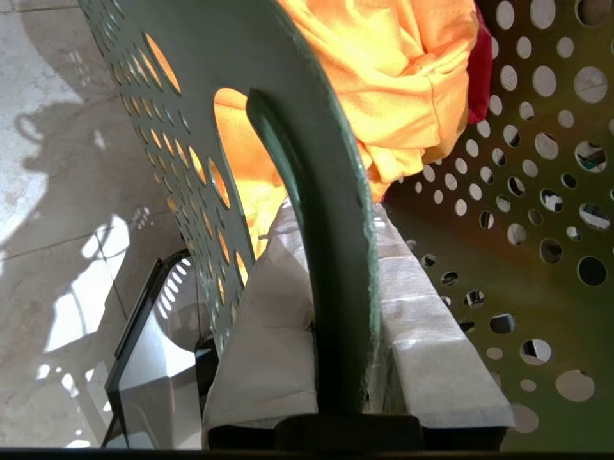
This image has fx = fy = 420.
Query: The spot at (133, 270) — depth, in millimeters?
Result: Roughly 683 mm.
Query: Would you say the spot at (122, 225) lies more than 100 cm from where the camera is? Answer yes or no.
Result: no
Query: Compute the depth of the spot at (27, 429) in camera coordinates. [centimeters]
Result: I'd say 60.8 cm.
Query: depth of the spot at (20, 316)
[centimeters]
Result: The camera is 60.7 cm from the spot at (20, 316).
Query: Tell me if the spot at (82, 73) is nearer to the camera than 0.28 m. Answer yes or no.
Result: no
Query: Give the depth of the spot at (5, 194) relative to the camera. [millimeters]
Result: Roughly 603 mm from the viewpoint.
